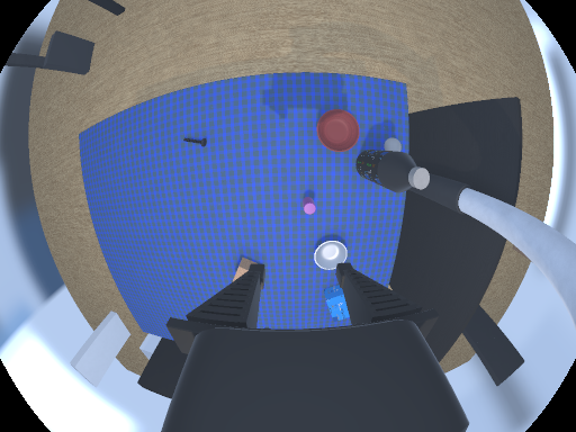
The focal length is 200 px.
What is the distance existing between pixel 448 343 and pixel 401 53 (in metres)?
1.78

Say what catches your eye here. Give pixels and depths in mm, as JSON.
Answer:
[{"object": "bottle", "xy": [392, 170], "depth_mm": 269}, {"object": "bolt", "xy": [197, 141], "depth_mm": 394}, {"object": "ball", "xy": [393, 145], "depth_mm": 366}, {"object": "cylinder", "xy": [308, 205], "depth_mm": 399}, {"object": "box", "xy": [336, 303], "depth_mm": 492}, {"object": "bowl", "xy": [338, 131], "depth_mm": 393}]

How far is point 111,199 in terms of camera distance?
454 mm

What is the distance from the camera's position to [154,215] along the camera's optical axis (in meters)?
0.47

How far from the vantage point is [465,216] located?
1.489ft

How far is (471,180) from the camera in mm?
413

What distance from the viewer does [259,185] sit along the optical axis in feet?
1.44

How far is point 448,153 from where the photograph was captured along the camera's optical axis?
0.51 meters

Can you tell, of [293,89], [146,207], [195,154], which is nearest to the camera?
[293,89]

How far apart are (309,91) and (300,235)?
33.2 centimetres

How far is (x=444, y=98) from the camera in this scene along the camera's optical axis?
105.9cm

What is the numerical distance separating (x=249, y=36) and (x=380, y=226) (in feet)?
4.83

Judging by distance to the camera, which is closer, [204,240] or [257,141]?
[257,141]

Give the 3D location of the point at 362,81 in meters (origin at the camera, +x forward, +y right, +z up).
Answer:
(0.355, 0.167, 0.301)

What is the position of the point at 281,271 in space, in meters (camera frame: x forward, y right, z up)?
(0.513, -0.016, -0.147)

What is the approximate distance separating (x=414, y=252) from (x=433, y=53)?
1631 millimetres

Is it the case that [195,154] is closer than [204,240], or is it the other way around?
[195,154]

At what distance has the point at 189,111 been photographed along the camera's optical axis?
0.38 m
